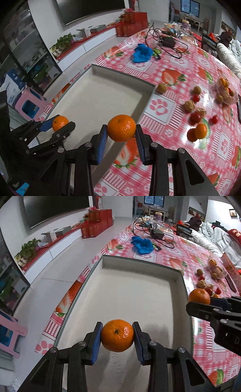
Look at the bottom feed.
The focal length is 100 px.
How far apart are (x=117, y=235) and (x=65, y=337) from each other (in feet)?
1.273

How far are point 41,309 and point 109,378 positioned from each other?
1.062 meters

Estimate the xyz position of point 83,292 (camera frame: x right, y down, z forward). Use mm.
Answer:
(-69, -3, 177)

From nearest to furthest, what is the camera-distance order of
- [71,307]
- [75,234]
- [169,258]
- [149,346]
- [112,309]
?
1. [149,346]
2. [71,307]
3. [112,309]
4. [169,258]
5. [75,234]

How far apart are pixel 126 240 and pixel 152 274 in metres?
0.249

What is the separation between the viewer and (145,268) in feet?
0.786

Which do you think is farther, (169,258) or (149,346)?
(169,258)

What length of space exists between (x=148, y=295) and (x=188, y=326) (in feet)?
0.344

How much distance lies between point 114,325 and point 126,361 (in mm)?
80

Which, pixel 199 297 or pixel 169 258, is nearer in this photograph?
pixel 199 297

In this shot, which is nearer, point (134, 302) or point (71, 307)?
point (71, 307)

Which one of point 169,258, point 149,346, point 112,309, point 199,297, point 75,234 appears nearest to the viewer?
point 149,346

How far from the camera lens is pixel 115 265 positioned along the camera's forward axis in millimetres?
253

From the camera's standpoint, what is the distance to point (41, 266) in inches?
41.41

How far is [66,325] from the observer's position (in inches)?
5.21

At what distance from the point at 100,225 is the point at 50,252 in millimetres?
1356

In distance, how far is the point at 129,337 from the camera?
0.303ft

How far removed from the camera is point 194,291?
0.366 ft

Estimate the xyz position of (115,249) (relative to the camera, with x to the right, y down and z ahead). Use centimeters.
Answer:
(-1.8, -15.6, 32.6)

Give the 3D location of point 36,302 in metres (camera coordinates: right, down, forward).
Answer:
(-0.971, 0.084, 0.835)

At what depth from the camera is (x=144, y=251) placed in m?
0.325

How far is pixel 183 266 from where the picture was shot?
29.6 centimetres

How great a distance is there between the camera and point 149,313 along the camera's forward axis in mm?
181
